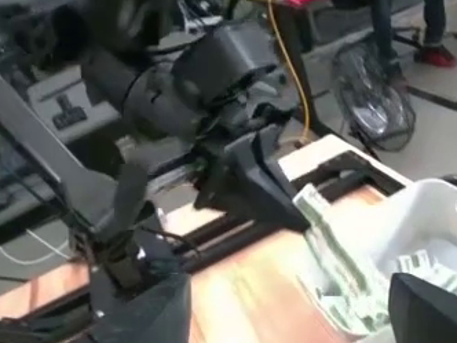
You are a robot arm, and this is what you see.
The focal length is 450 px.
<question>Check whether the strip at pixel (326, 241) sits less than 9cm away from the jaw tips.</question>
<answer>No.</answer>
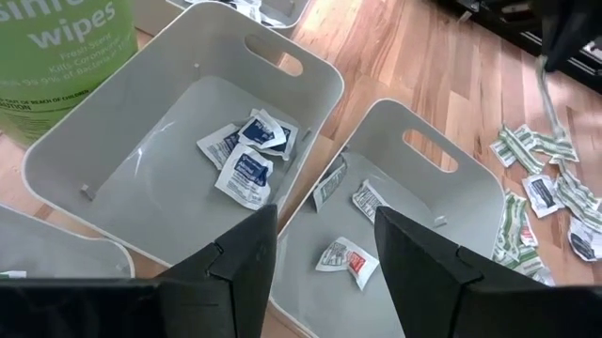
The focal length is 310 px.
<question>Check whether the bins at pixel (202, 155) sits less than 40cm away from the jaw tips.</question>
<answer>Yes.</answer>
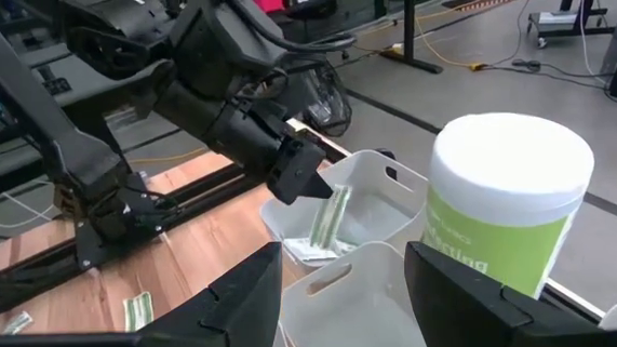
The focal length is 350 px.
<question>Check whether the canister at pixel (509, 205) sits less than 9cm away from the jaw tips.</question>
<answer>No.</answer>
